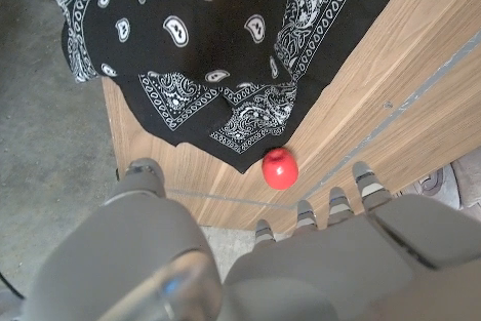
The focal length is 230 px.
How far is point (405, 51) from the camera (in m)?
0.324
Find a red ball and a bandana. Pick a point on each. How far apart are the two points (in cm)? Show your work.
Red ball: pixel (280, 167), depth ≈ 45.1 cm
Bandana: pixel (222, 56), depth ≈ 19.4 cm
Gap in the image plane ≈ 10.1 cm
Depth gap = 45.1 - 19.4 = 25.7 cm
Distance = √(gap in the image plane² + depth gap²) = √(10.1² + 25.7²) = 27.6 cm
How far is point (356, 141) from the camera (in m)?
0.477
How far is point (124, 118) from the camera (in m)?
0.391
